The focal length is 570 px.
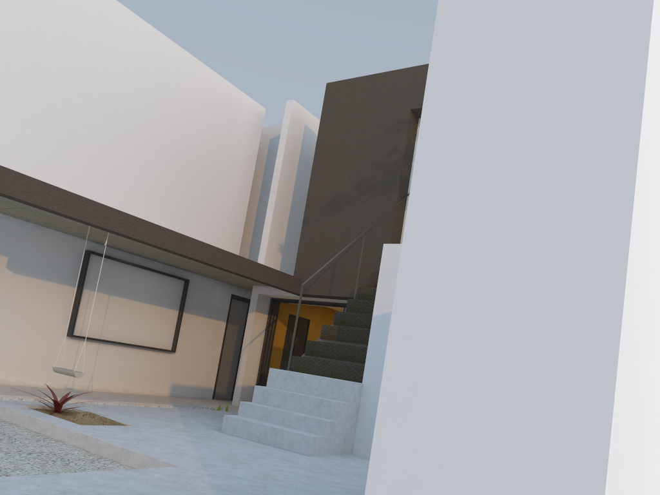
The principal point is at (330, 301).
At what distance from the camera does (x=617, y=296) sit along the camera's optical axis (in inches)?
42.4

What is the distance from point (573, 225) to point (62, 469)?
3.64 meters

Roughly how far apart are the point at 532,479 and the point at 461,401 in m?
0.21

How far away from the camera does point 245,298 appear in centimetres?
1128

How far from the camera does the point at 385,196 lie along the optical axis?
8.82 m

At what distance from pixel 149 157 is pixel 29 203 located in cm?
367

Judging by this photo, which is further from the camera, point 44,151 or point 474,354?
point 44,151

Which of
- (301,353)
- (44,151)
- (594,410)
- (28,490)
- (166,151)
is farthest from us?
(301,353)

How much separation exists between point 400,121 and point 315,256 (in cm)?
252

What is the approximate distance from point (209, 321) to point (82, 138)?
380 cm

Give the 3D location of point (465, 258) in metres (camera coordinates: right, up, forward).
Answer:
(0.30, 0.09, 1.26)

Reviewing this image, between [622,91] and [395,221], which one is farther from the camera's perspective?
[395,221]

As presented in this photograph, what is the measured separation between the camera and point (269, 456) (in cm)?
488

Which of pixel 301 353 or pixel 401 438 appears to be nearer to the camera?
pixel 401 438

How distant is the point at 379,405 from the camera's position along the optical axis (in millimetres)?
1311

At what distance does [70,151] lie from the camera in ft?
26.5

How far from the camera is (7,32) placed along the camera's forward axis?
729 cm

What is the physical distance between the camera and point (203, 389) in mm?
10476

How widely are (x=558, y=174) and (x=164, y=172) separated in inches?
356

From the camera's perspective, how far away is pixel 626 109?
44.7 inches

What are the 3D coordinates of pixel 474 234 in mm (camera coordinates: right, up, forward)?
(320, 147, 1263)

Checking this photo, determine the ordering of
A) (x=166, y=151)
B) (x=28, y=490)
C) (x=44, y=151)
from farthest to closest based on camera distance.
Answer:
(x=166, y=151) → (x=44, y=151) → (x=28, y=490)

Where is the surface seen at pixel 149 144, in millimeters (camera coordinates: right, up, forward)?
(-2903, 2524, 9171)
